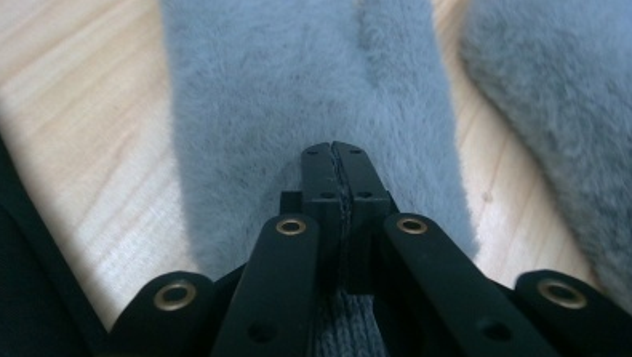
Input: Does the spot at pixel (66, 258) lie beyond 7 cm of the camera?
Output: yes
Input: Can you tell if the spot at pixel (63, 15) is more than 30 cm away from the camera?
Output: no
Input: How much distance separates the camera from the spot at pixel (24, 85)?
Output: 13.4 cm
Input: Estimate depth: the spot at pixel (156, 114).
Output: 13.4 cm
Input: Depth reading at the spot at pixel (500, 247)?
Output: 12.8 cm
Input: Between the spot at pixel (156, 114) and the spot at pixel (63, 15), what's the distance?
Output: 6.6 cm
Input: The spot at pixel (79, 258) and the spot at pixel (322, 48): how much farther off is the second one?
Output: 2.2 cm
